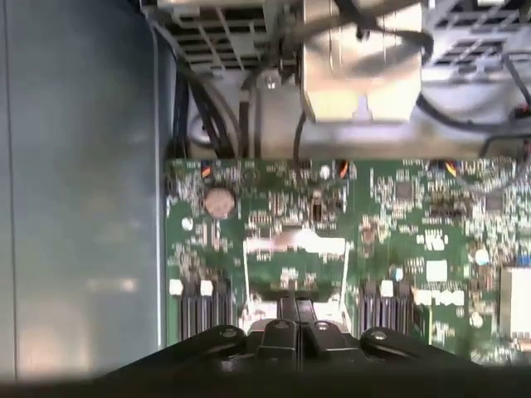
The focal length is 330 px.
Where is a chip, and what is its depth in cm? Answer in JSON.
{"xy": [404, 186], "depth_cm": 21.6}
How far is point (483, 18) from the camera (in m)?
0.157
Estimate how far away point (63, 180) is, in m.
0.120
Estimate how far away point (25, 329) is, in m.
0.102
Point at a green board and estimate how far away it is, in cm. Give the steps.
Pixel: (334, 230)
Opposite edges: (166, 244), (513, 264)
Apparent size = sqrt((513 - 166)^2 + (264 - 244)^2) = 348 px
Physical size: about 23.4 cm
Depth = focal length * physical size / apparent size = 330 * 23.4 / 348 = 22.2 cm
